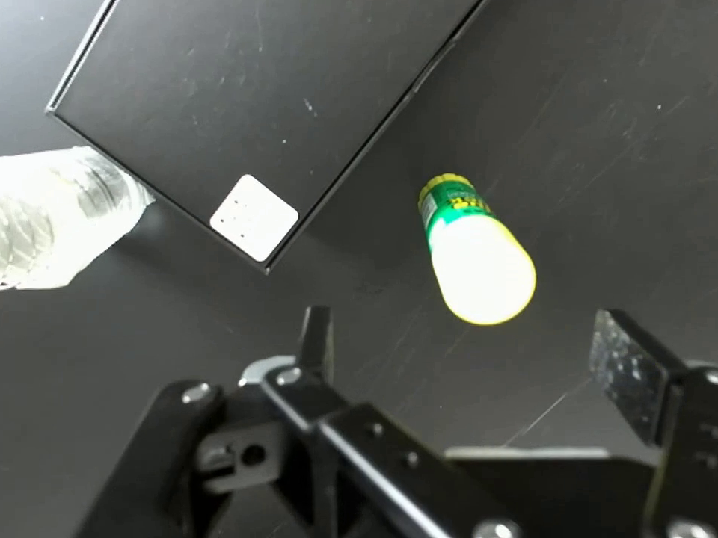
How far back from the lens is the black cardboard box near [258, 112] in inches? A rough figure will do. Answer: That's 8 inches.
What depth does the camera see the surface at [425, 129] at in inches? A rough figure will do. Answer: 11 inches.
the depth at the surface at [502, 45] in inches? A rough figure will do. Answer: The surface at [502, 45] sits about 10 inches away.
